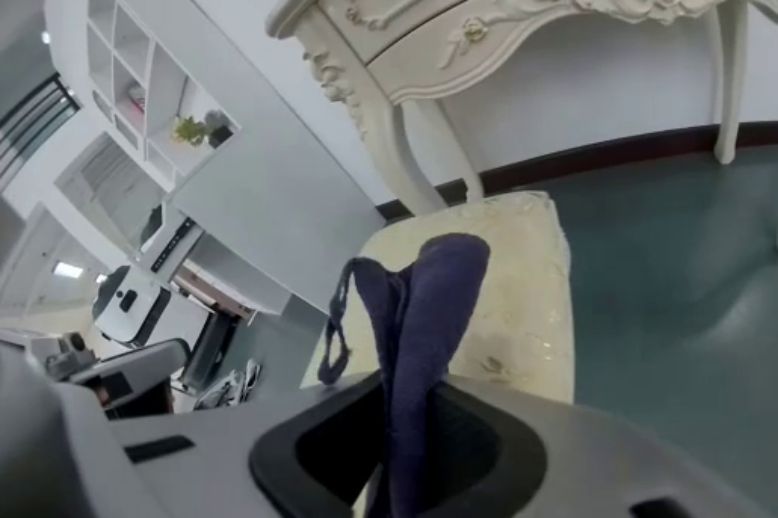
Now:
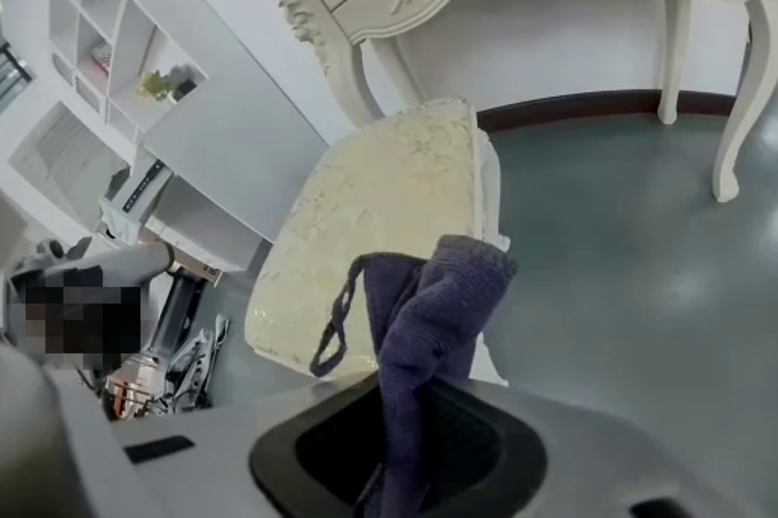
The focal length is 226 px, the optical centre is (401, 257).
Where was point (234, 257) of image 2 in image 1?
[268, 301]
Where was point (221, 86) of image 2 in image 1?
[257, 138]
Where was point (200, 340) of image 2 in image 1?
[230, 381]
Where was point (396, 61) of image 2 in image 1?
[441, 115]
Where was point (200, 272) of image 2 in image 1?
[235, 309]
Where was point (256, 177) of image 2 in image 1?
[291, 233]
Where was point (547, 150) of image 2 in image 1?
[604, 204]
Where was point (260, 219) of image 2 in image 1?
[295, 277]
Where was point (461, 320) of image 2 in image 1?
on the gripper
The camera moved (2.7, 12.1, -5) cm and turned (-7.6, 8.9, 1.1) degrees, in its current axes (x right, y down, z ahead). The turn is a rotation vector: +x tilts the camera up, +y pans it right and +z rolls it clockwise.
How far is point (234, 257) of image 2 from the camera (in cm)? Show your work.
In image 1: (268, 301)
Lens distortion: too large to triangulate
Depth ~ 115.6 cm
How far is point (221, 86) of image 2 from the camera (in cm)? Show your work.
In image 1: (257, 138)
Lens distortion: too large to triangulate
Depth ~ 57.4 cm
